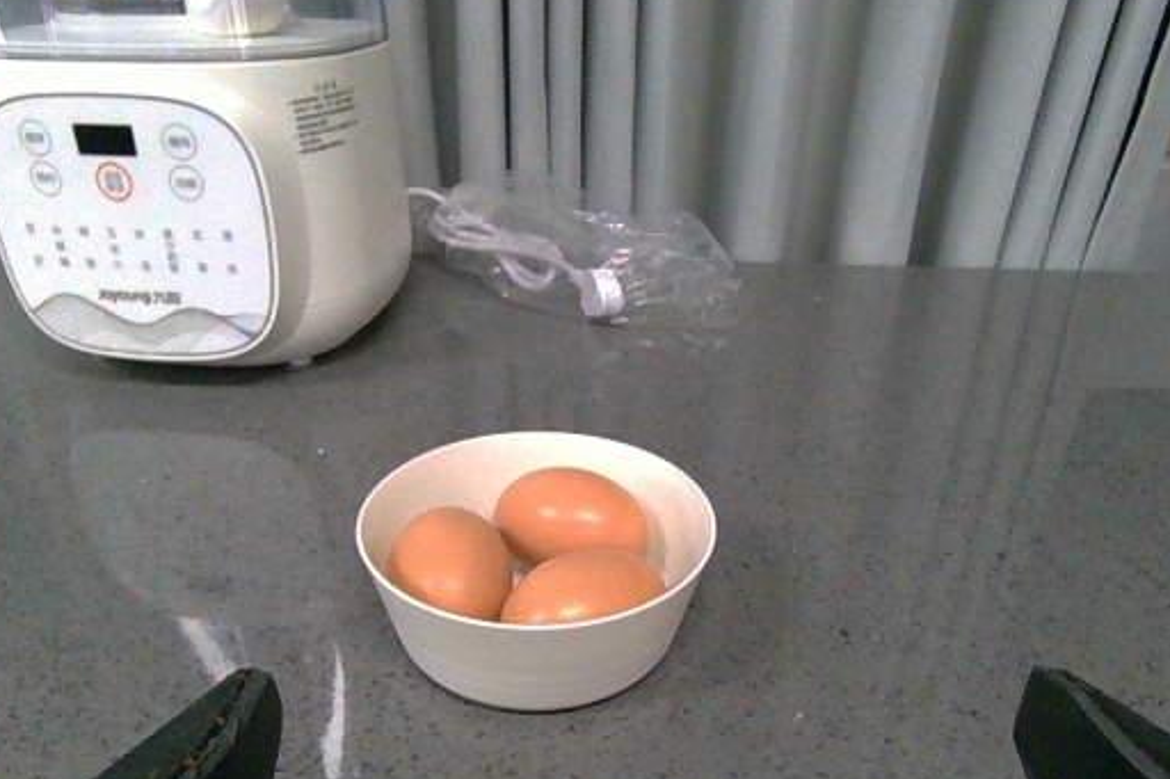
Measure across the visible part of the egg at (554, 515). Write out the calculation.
Actual size ≈ 5.6 cm
Edges: (494, 519), (647, 509)
Size in pixels = √((647 − 494)² + (519 − 509)²) = 153 px
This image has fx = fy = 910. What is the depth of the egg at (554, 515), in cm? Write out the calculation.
Depth = focal length × actual size / size in pixels = 910 × 5.6 / 153 = 33.3 cm
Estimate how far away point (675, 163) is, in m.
0.687
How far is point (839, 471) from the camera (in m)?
0.428
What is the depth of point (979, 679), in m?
0.306
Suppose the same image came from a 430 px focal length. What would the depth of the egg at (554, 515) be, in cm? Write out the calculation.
Depth = focal length × actual size / size in pixels = 430 × 5.6 / 153 = 15.7 cm
